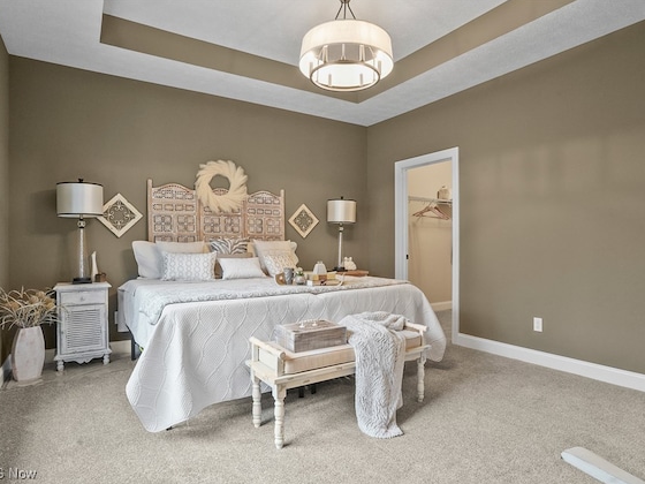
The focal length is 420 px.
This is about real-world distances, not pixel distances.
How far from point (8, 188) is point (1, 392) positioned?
5.59ft

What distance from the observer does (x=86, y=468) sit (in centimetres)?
205

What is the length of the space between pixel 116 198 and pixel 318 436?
3.11 meters

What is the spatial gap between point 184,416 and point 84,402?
0.99 m

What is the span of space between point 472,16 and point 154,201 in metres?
3.40

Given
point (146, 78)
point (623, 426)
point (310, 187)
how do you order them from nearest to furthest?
point (623, 426) → point (146, 78) → point (310, 187)

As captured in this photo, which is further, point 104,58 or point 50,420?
point 104,58

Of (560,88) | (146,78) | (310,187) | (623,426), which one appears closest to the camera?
(623,426)

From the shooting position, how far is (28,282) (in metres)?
3.82

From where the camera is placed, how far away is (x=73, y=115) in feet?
13.2

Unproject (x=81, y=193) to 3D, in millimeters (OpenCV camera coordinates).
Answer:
(-2040, -415, 3658)

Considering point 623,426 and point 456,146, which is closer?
point 623,426

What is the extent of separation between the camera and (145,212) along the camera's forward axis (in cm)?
433

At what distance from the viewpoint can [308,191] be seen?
5342 millimetres

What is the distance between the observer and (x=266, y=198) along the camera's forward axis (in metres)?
4.99

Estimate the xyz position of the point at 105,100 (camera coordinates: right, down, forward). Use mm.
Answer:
(-2089, -1361, 4154)

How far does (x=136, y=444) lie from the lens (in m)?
2.27

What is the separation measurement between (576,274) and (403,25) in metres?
2.55

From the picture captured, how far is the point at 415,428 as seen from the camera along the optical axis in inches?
93.8

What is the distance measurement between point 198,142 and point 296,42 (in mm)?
1513

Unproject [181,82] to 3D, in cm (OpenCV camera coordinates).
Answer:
(-142, -161, 432)

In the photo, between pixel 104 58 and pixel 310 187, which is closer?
pixel 104 58

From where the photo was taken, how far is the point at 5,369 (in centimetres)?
338
